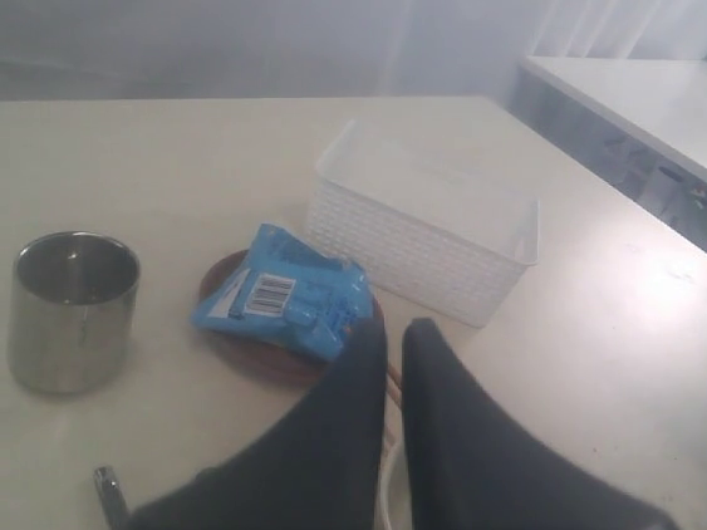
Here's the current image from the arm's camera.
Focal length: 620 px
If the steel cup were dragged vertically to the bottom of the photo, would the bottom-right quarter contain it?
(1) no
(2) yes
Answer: 1
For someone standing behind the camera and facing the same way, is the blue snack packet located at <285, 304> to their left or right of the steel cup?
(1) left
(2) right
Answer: 2
